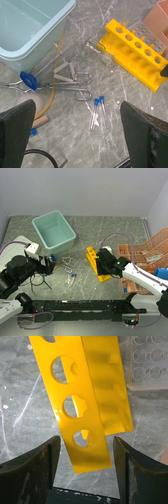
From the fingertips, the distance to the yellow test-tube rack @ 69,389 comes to 2 inches.
